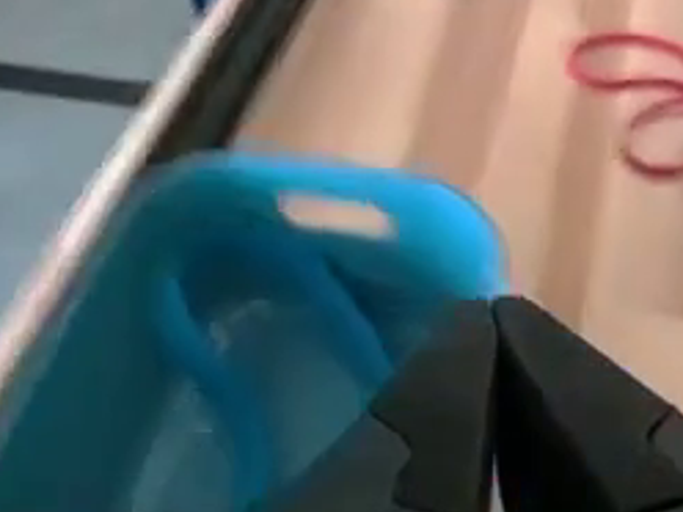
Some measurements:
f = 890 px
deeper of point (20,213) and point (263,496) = point (20,213)
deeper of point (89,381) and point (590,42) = point (590,42)
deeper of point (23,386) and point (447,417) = point (23,386)
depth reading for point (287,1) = 38.6 cm
